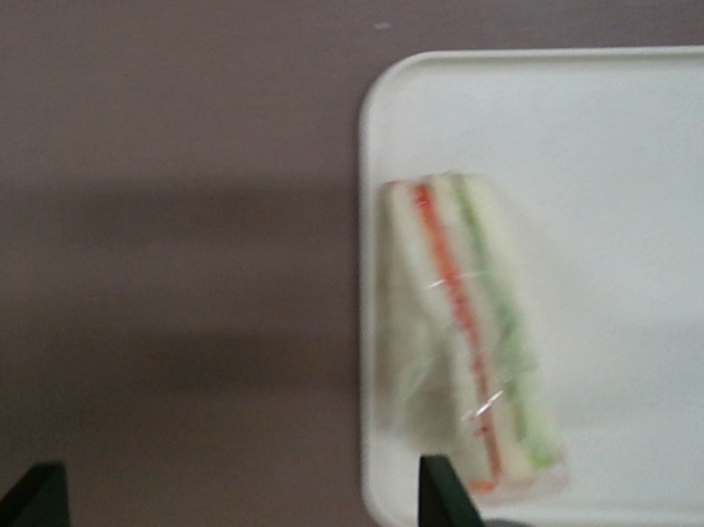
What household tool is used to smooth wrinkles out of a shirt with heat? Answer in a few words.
A clothes iron
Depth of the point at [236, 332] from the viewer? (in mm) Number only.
333
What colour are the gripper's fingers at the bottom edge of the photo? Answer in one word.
Black
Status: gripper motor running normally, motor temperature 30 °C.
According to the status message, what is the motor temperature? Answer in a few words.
30 °C
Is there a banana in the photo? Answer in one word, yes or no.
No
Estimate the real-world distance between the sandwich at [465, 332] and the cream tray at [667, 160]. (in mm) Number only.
133
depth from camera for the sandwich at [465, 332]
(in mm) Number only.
285
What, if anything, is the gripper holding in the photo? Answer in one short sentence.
The gripper isn't holding anything.
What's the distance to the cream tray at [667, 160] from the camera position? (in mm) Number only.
302
